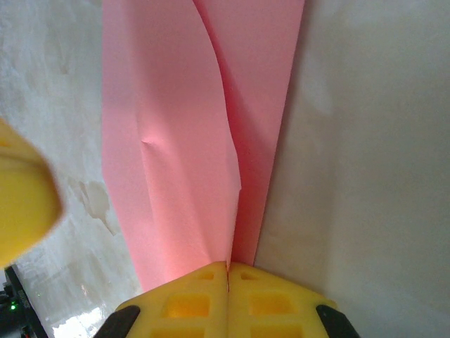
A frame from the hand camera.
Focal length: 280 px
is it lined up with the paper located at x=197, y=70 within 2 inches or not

no

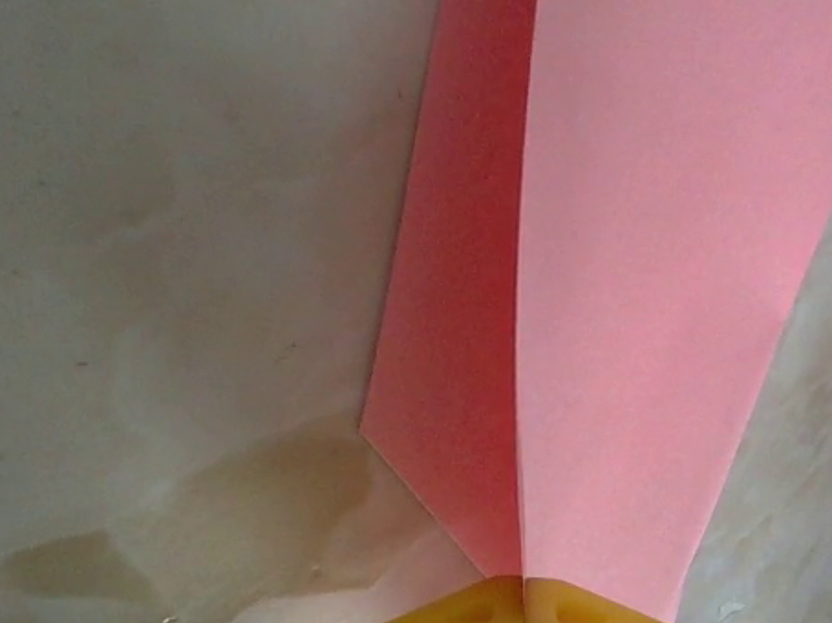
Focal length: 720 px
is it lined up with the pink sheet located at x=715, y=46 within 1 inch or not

no

